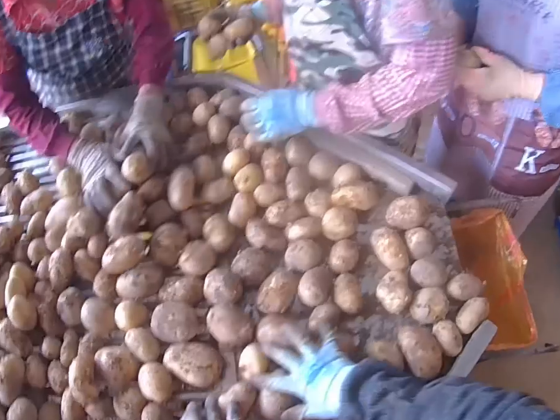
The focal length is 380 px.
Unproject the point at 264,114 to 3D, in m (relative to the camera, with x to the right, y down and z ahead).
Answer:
(-0.030, -0.163, 0.626)

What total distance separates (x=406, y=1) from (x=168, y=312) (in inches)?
21.39

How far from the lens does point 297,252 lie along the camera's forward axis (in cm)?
60.0

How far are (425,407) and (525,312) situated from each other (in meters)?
0.42

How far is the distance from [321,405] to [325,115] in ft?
1.43

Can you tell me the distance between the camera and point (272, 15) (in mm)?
811

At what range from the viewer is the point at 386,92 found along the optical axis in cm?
51.8

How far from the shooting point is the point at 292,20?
0.58 meters

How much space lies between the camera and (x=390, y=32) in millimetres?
436

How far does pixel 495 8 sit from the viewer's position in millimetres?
554

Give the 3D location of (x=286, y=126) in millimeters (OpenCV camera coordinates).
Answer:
(8, -142, 629)

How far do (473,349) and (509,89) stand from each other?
44.9 centimetres

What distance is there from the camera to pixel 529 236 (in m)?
1.42

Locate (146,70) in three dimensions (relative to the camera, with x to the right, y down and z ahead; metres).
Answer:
(-0.297, -0.296, 0.734)

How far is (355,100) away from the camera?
56.6 centimetres

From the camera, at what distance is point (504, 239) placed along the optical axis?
668 mm
